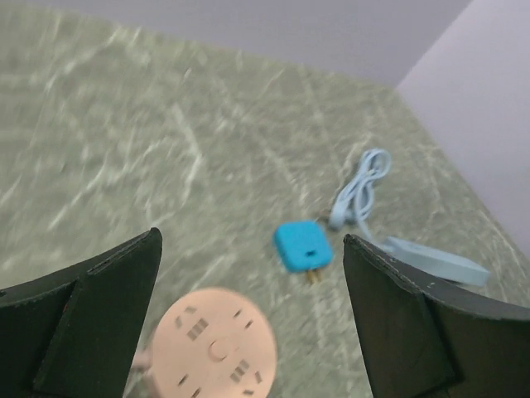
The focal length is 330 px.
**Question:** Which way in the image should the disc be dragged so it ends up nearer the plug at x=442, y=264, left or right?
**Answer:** Right

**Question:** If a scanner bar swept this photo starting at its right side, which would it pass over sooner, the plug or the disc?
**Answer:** The plug

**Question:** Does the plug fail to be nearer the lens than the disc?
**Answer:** Yes

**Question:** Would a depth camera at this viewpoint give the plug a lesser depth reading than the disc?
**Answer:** No

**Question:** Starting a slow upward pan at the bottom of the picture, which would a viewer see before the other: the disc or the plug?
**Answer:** The disc

